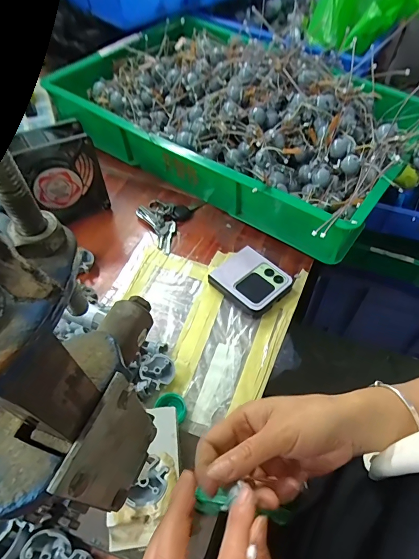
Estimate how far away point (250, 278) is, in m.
0.45
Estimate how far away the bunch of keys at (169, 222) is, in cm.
52.9
